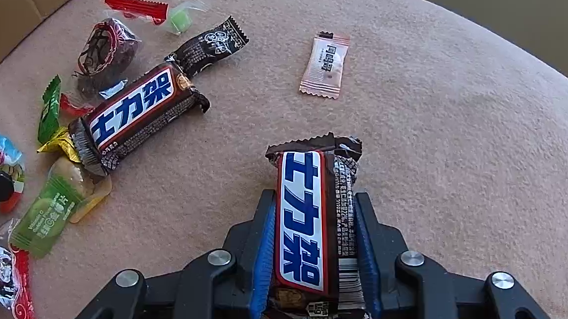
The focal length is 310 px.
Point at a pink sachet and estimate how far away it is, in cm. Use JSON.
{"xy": [322, 77], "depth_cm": 17.0}
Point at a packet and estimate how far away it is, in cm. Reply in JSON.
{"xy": [316, 296], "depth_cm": 8.9}
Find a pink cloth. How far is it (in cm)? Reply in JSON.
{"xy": [495, 164], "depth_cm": 14.7}
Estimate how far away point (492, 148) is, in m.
0.152
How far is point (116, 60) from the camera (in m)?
0.146
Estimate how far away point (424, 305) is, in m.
0.060
